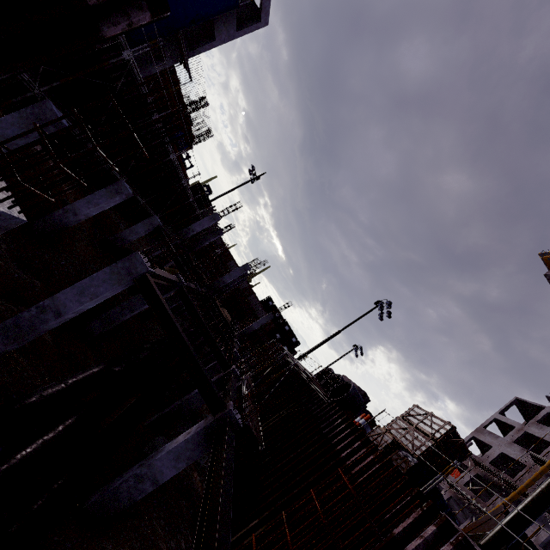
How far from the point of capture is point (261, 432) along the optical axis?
15031 millimetres

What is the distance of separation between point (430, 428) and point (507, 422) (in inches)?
1454

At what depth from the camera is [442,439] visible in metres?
9.64

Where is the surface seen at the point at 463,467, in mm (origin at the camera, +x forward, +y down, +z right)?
(35250, 24620, 24179)

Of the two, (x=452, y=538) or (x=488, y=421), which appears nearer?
(x=452, y=538)

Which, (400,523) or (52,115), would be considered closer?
(400,523)

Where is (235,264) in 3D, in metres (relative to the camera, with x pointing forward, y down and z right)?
(55.03, -2.15, -7.82)

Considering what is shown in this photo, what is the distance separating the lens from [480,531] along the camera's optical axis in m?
9.41

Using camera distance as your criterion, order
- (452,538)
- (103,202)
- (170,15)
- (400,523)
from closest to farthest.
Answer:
(452,538), (400,523), (103,202), (170,15)

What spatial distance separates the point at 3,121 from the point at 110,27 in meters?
5.54

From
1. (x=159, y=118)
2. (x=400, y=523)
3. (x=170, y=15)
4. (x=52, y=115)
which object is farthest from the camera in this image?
(x=170, y=15)

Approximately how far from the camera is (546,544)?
23.8 m

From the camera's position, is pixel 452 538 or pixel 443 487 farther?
pixel 443 487

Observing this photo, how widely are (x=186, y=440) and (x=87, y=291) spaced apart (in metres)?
4.71

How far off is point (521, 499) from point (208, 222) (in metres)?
40.0

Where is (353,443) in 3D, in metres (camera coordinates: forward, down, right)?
(10.60, 6.48, 3.03)

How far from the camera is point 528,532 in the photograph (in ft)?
80.2

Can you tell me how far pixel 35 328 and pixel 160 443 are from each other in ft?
19.3

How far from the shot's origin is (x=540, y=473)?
85.0ft

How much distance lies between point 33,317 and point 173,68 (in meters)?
21.6

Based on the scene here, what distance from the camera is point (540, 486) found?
6.55m

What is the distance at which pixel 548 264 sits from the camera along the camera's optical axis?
1866 inches

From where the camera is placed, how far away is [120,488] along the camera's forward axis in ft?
22.6
